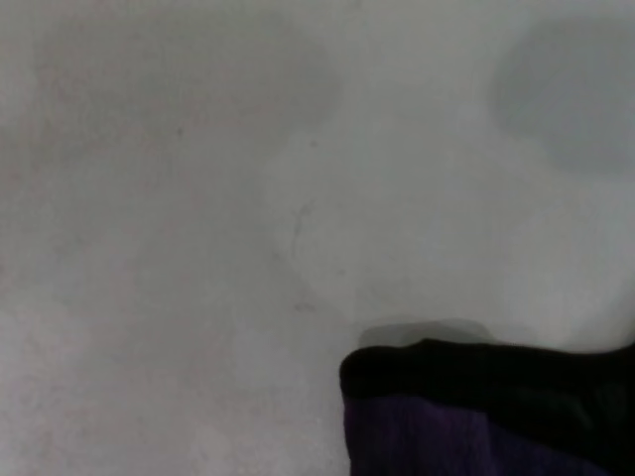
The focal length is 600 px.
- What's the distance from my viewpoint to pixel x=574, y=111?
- 23.0 centimetres
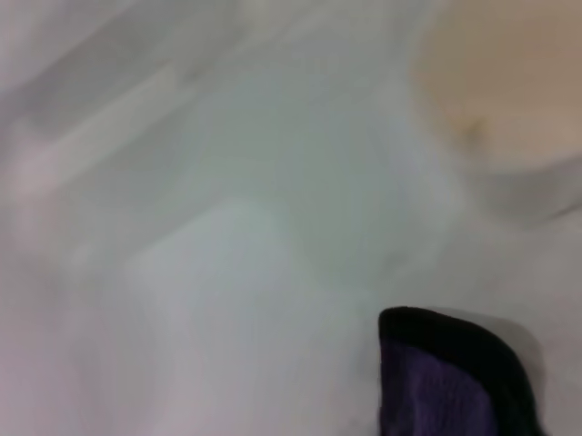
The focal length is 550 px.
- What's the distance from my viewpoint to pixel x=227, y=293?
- 28.9 centimetres
